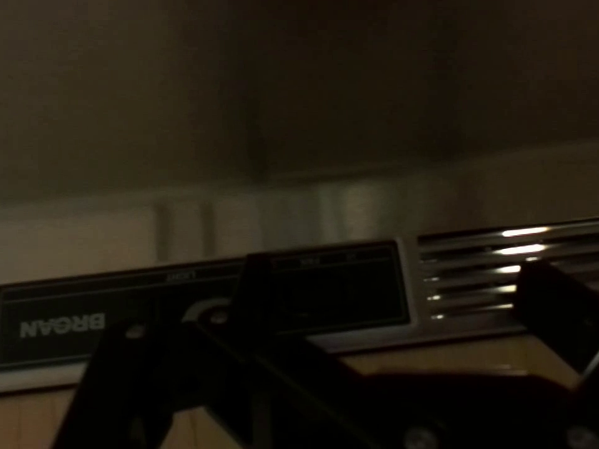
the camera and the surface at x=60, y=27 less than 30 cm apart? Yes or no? Yes
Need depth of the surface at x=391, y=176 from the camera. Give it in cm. 17.2 cm
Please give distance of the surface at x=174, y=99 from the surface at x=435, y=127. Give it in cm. 8.8 cm
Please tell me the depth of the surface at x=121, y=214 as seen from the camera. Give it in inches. 6.8 in
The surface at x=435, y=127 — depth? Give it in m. 0.160 m
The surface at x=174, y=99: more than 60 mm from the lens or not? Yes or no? Yes
